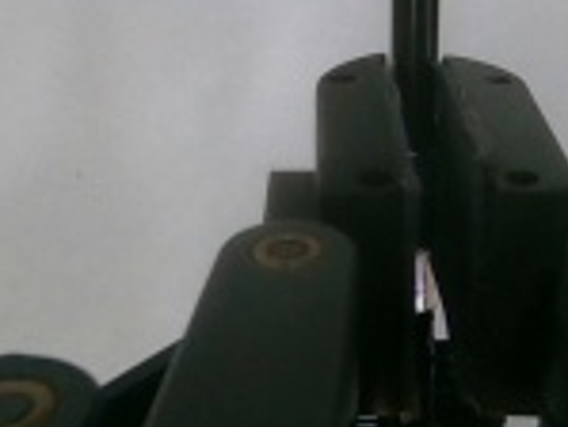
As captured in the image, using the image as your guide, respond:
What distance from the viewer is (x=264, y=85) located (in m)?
0.161

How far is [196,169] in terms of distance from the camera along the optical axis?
161 millimetres

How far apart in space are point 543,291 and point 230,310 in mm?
35

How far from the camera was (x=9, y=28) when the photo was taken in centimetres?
15.9

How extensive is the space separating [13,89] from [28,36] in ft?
0.034

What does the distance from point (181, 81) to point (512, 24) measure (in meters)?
0.067

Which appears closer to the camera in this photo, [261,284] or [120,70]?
[261,284]

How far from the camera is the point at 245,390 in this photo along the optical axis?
0.064 metres

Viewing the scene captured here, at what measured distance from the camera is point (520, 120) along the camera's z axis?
3.81 inches

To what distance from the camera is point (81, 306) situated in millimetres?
161

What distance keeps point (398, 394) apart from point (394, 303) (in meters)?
0.011

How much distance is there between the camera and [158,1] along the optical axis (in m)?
0.160

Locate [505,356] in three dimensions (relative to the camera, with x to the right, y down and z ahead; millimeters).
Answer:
(24, 16, 88)

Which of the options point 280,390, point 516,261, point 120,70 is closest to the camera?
point 280,390

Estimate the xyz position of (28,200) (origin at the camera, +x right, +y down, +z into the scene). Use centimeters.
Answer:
(-4.7, -0.3, 16.0)

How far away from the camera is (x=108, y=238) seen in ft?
0.528

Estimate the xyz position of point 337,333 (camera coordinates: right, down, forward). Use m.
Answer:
(0.005, 0.010, 0.070)

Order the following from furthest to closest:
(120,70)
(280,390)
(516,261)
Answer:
1. (120,70)
2. (516,261)
3. (280,390)

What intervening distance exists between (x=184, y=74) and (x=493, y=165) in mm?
87

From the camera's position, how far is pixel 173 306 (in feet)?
0.530

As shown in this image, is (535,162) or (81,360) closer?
(535,162)
